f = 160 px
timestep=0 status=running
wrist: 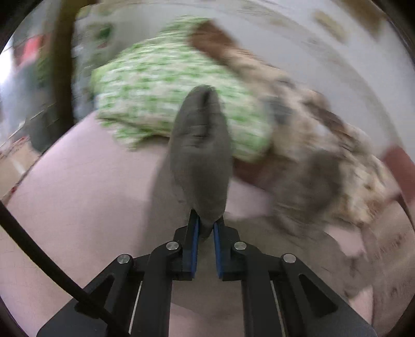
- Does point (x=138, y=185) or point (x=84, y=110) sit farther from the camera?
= point (x=84, y=110)
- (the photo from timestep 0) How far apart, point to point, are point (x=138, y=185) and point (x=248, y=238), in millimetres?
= 273
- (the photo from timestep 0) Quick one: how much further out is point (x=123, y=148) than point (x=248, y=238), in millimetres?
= 63
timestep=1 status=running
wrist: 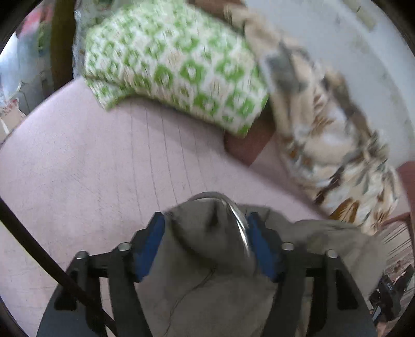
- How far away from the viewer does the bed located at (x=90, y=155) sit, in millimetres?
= 249
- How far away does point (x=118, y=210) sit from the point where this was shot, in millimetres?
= 227
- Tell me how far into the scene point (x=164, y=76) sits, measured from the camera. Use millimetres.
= 245
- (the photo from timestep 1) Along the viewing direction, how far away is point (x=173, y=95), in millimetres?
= 276
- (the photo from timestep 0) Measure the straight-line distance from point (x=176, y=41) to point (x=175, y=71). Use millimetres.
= 166
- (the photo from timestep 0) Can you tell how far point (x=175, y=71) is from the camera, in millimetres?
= 319
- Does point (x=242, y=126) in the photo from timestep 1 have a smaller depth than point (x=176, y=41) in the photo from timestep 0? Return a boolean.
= true
